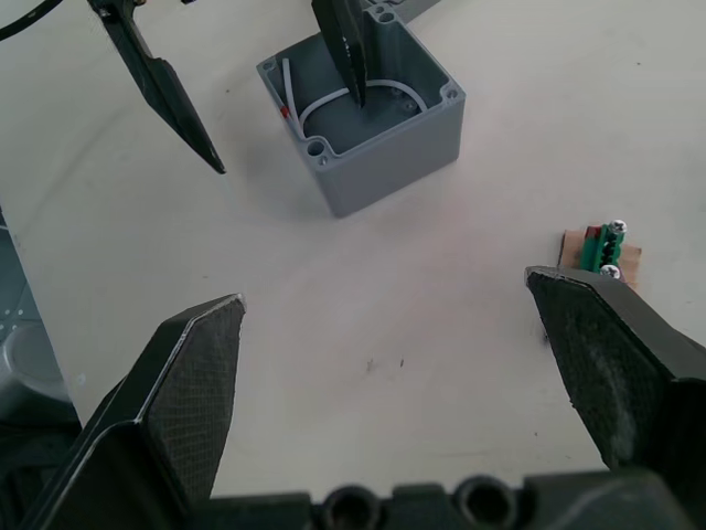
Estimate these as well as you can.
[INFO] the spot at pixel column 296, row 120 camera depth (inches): 7.7
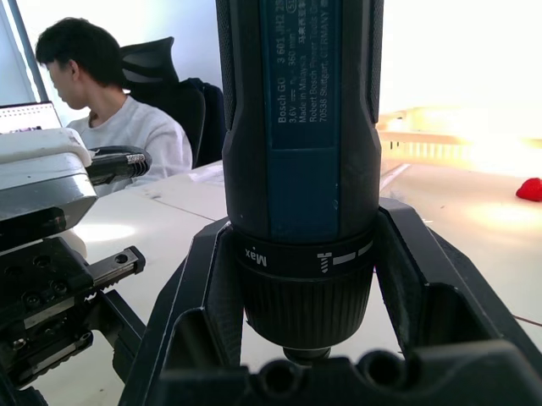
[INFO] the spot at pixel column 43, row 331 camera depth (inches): 5.2
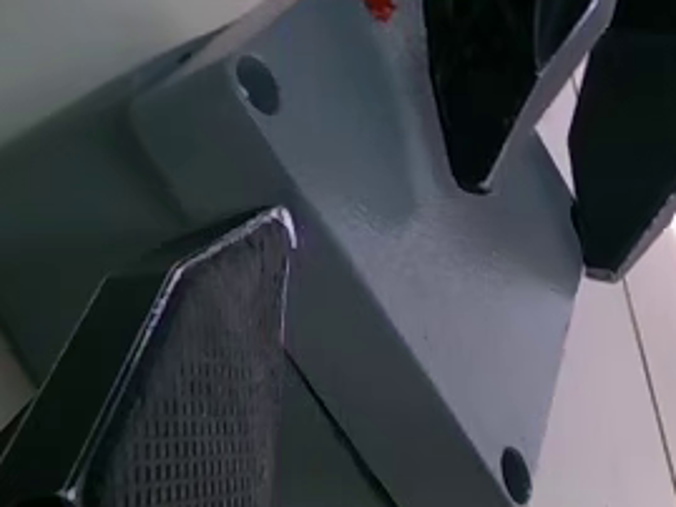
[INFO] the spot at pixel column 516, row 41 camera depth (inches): 5.1
